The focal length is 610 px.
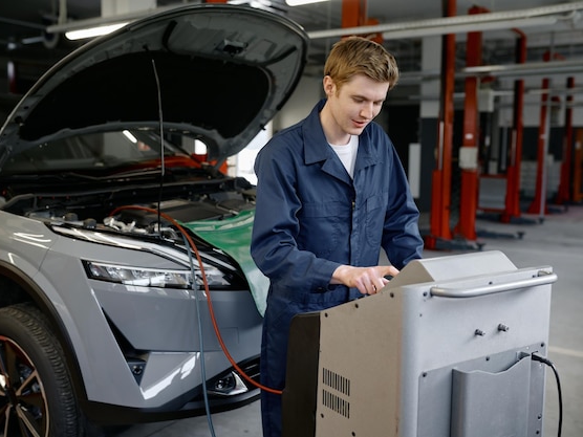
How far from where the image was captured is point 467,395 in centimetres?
137

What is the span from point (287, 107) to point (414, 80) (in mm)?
5381

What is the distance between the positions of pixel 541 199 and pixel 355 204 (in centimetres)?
1124

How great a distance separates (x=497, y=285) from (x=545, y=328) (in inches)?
12.7

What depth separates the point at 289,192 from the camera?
5.84 ft

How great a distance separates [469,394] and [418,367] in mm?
154

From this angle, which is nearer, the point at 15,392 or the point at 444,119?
the point at 15,392

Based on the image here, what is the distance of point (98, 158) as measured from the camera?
12.0 ft

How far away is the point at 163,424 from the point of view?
2843mm

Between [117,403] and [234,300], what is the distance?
0.55 meters

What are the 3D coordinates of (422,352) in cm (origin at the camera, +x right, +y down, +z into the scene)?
(28, 29, 132)

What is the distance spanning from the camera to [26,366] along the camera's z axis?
236 centimetres

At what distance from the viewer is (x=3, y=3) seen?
11.2 metres

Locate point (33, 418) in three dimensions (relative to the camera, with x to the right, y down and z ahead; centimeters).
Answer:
(-100, 78, 235)

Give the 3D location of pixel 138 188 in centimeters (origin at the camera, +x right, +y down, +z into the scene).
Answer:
(-75, -15, 297)

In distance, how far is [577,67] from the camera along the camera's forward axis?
8366 mm

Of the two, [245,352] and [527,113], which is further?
[527,113]

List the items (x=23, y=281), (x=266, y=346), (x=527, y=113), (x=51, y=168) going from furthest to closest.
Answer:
(x=527, y=113) → (x=51, y=168) → (x=23, y=281) → (x=266, y=346)

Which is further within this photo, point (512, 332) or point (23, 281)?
point (23, 281)

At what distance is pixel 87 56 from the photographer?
91.7 inches

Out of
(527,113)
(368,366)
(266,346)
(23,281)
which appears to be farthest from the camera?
(527,113)

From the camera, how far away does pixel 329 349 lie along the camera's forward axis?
1523mm

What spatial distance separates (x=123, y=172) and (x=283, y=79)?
1027 millimetres
